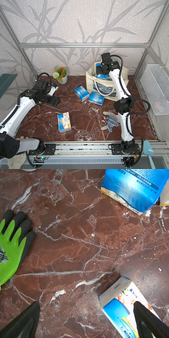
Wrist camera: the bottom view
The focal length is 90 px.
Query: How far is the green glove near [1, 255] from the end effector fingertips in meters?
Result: approximately 0.284 metres
